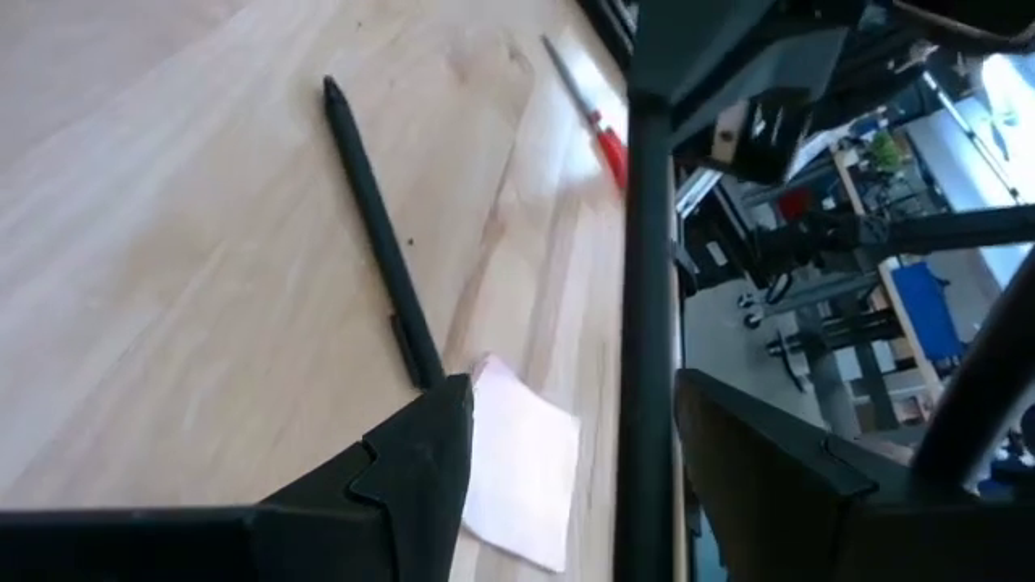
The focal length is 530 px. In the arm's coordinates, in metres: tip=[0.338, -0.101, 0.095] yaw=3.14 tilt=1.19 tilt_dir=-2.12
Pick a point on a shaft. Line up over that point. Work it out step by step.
Shaft: pixel (647, 243)
Spot straight below the gripper: (303, 462)
Gap right in the picture ≈ -0.012 m, ignoring height (the point only appears right of the landing spot because of the viewpoint)
Gap up in the picture ≈ 0.019 m
Picture right, in the arm's axes = (cos(yaw), sin(yaw)) = (cos(3.14), sin(3.14)) = (-1.000, 0.002)
Picture up, in the arm's axes = (-sin(yaw), cos(yaw)) = (-0.002, -1.000)
Move = gap right × picture right + gap up × picture up = -0.012 × (-1.000, 0.002) + 0.019 × (-0.002, -1.000) = (0.012, -0.019) m
Goal = tip + move = (0.338, -0.101) + (0.012, -0.019) = (0.350, -0.120) m
Length of the move = √(0.012² + (-0.019)²) = 0.022 m
Already lined up (within 0.02 m)? 0.022 ≥ 0.02, so no
